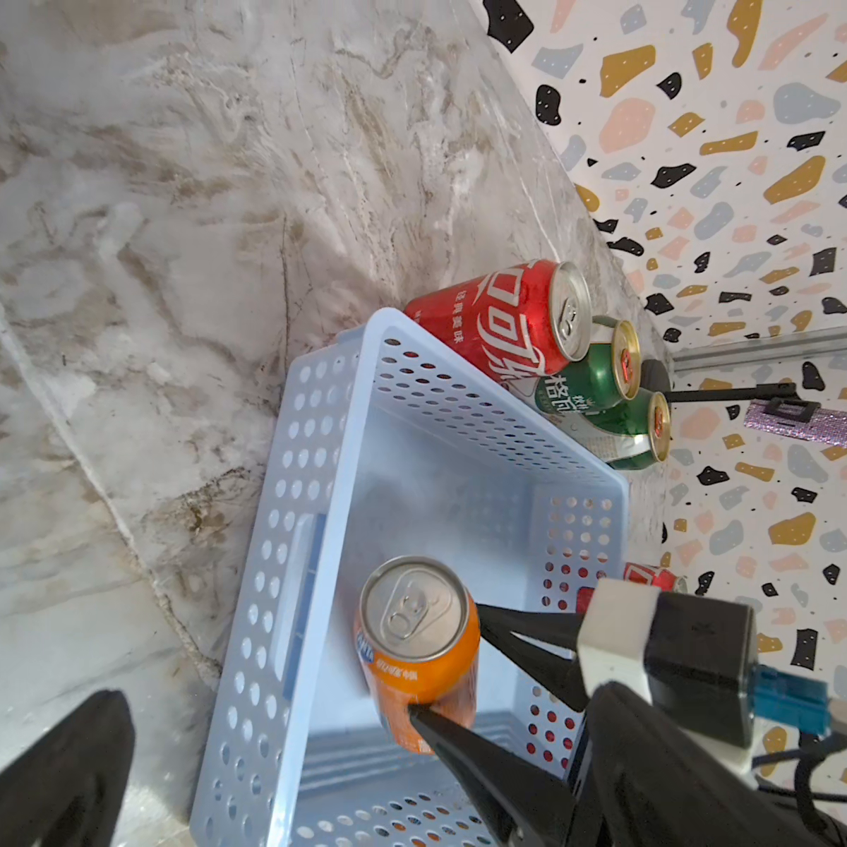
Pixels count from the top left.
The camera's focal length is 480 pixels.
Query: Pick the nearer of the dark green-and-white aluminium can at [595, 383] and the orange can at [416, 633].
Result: The orange can
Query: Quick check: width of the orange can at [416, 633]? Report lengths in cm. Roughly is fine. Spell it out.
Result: Six centimetres
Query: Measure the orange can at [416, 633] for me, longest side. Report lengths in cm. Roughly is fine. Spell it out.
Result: Ten centimetres
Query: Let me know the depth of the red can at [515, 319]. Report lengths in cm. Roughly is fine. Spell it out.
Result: Twenty-seven centimetres
